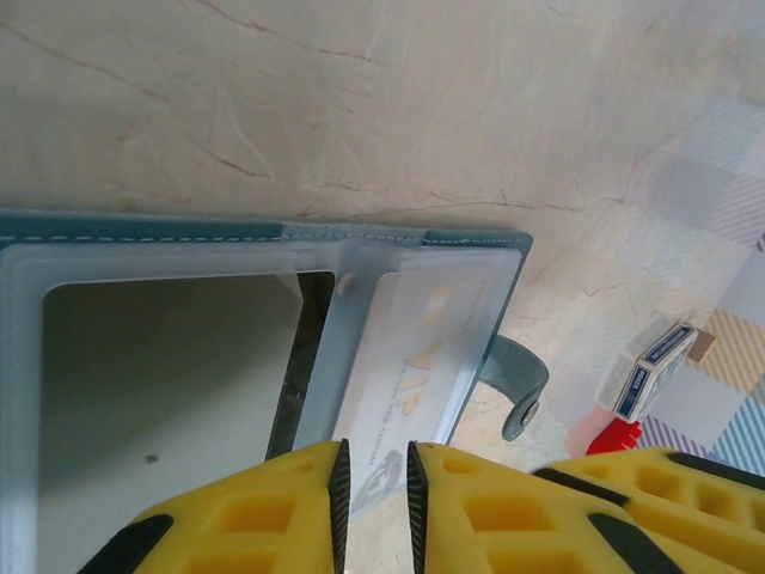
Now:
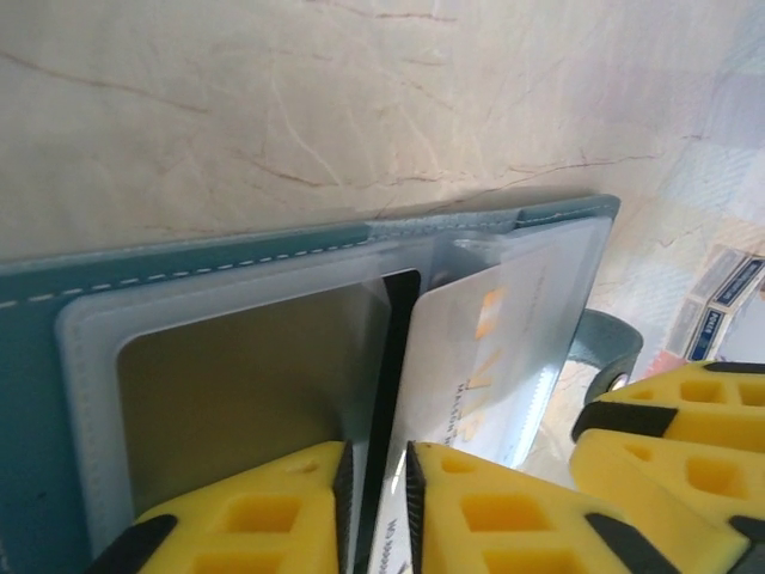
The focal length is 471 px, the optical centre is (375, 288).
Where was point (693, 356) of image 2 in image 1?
[621, 410]
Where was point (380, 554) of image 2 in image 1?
hidden
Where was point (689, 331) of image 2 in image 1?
[619, 385]
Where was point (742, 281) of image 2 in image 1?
[670, 344]
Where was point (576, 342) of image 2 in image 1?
[489, 366]
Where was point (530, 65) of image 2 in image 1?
[453, 110]
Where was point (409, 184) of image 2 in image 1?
[336, 189]
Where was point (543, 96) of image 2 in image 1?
[465, 138]
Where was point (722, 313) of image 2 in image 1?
[648, 371]
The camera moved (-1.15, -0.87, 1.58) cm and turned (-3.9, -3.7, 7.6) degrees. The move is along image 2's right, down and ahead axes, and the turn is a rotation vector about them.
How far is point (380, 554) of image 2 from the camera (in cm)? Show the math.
Match in image 1: hidden, so can't triangulate
Depth by eye ≈ 11.6 cm
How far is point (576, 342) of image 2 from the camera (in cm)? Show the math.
Match in image 1: (489, 366)
Lens distortion: small
Without the rotation = (489, 366) rotated by (3.9, 3.7, -7.6) degrees = (528, 317)
Parallax in x = 528 - 576 = -48 px
Pixels from centre = 528 - 375 = 153 px
Depth = (focal length · move right - pixels from centre · move ahead) / parallax = (471 · (-1.15) - 153 · 1.58) / (-48) = (-541.65 - 241.74) / (-48) = -783.39 / (-48) = 16.3 cm
